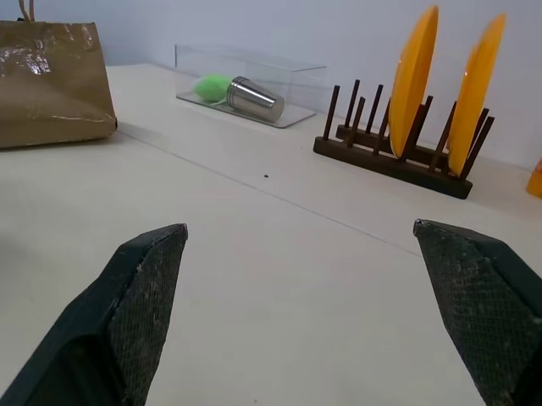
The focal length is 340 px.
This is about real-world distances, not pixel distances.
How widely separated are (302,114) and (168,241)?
568mm

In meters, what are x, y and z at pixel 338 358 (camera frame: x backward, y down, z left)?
(-0.187, 0.088, -0.040)

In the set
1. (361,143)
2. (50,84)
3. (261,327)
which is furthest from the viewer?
(361,143)

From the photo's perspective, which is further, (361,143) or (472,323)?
(361,143)

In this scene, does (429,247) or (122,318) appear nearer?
(122,318)

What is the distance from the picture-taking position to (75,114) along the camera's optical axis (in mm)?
374

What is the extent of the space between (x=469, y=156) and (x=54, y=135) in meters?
0.475

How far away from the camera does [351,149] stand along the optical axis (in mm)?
459

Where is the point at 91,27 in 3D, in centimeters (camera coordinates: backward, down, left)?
(-37.8, -20.0, 20.2)

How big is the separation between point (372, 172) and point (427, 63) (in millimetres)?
143

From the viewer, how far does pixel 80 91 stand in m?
0.377

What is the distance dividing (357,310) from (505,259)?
0.534 feet

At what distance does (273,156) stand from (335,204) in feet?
0.424

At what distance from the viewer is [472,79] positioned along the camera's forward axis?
35.0 cm

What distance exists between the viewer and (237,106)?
573mm

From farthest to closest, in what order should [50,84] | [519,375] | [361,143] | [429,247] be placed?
[361,143]
[50,84]
[429,247]
[519,375]

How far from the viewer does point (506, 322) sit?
0.064m

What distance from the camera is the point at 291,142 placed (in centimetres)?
50.1

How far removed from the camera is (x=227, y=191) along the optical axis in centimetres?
34.2

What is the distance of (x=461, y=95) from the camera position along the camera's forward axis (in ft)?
1.208

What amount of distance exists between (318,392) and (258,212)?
0.173 m

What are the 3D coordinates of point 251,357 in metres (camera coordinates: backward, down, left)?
(-0.179, 0.083, 0.009)

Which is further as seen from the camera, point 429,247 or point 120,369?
point 429,247
